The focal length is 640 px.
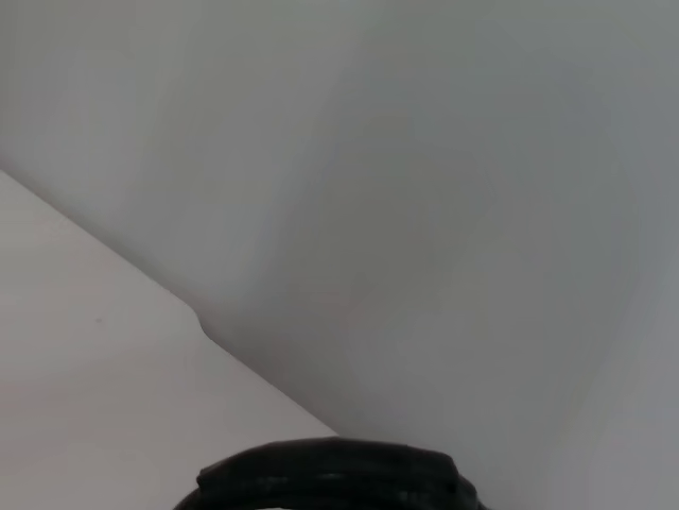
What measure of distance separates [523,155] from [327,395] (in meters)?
0.25

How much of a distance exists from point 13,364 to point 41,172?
376 mm

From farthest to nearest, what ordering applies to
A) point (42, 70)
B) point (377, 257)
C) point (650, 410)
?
point (42, 70) > point (377, 257) > point (650, 410)

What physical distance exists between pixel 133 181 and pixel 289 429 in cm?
32.7

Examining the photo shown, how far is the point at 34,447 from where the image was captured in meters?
0.37

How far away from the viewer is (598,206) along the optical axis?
0.42 meters

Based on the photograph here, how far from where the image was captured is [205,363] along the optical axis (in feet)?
1.71

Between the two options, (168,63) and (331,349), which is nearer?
(331,349)

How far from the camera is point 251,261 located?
578 millimetres

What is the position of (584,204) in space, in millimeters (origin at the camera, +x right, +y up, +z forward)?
(155, 34, 422)

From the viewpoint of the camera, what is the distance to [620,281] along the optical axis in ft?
1.35

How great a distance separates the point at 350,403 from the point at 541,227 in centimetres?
20.8

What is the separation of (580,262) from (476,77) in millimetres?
149

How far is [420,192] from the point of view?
48.6cm

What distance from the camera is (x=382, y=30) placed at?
0.50 metres

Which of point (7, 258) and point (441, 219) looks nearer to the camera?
point (441, 219)

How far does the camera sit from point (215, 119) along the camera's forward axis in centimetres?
59.8

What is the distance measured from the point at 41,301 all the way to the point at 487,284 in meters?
0.35

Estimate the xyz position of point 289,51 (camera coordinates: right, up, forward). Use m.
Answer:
(-0.049, 0.175, 0.550)

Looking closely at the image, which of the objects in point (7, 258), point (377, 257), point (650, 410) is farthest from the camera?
point (7, 258)

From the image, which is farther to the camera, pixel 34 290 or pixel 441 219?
pixel 34 290

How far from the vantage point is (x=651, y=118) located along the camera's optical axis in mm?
398

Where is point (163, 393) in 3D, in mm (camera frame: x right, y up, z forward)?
(-131, -98, 464)
